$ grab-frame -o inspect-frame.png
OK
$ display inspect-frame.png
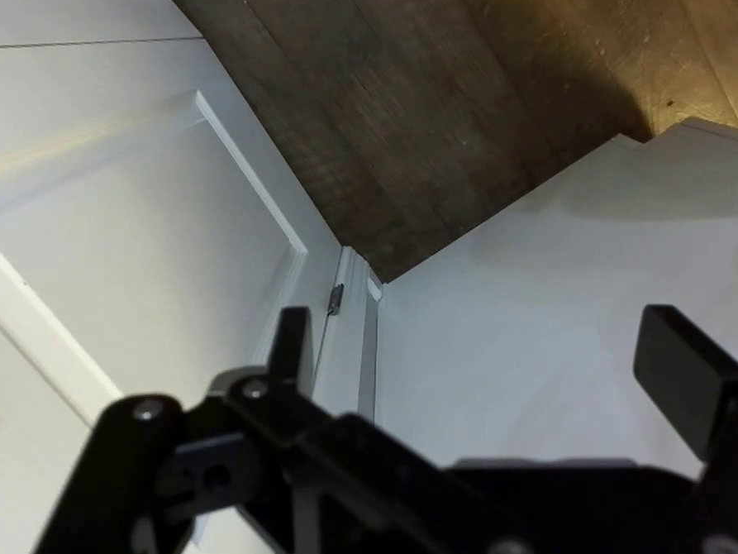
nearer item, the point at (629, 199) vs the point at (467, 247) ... The point at (629, 199)
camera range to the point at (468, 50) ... 107.4 centimeters
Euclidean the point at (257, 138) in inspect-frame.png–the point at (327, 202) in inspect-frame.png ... 20.2 centimeters
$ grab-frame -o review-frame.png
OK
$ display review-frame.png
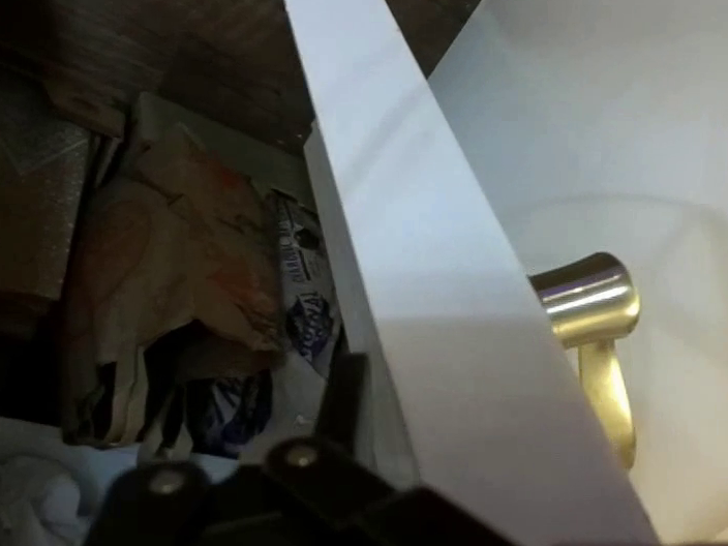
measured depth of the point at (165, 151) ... 101.5 centimeters
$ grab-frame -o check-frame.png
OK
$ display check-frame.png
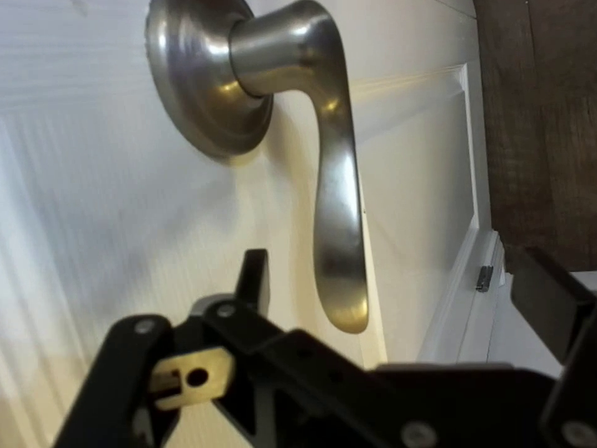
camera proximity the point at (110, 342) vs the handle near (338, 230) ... The point at (110, 342)
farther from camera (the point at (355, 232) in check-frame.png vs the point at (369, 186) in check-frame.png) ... The point at (369, 186) in check-frame.png
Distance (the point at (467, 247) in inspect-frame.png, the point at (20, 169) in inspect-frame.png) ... 81.4 centimeters
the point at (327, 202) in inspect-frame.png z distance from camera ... 117.9 centimeters
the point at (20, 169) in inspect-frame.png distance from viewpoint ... 44.7 centimeters
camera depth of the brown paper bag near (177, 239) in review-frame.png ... 87.6 centimeters
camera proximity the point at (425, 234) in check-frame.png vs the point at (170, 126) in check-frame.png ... The point at (170, 126) in check-frame.png
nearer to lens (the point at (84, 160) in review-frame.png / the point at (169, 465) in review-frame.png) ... The point at (169, 465) in review-frame.png
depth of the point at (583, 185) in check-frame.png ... 93.6 centimeters
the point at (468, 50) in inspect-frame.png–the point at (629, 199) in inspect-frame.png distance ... 39.8 centimeters
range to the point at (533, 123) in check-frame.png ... 94.0 centimeters
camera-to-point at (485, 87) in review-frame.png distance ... 104.9 centimeters
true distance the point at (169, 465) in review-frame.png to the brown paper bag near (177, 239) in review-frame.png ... 78.9 centimeters
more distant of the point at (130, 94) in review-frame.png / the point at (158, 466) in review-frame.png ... The point at (130, 94) in review-frame.png
